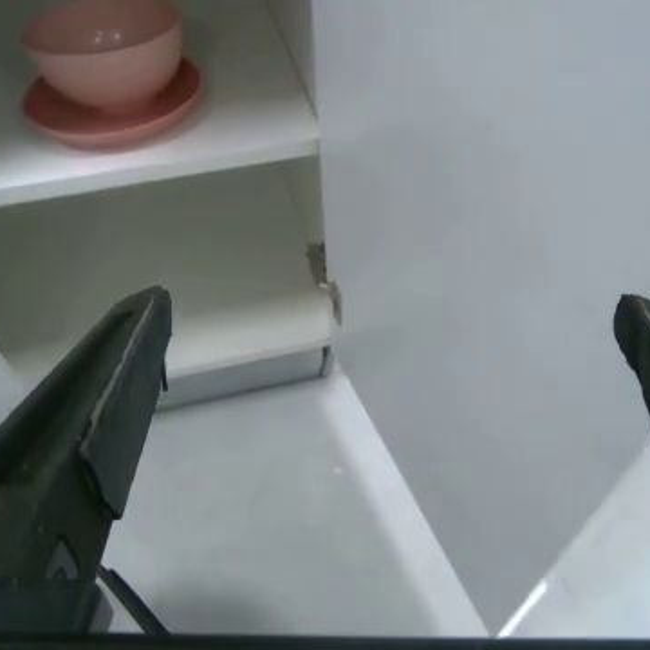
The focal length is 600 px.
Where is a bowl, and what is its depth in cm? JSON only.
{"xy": [80, 33], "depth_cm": 56.4}
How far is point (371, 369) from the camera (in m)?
0.634
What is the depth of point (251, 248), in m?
0.835
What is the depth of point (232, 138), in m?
0.538
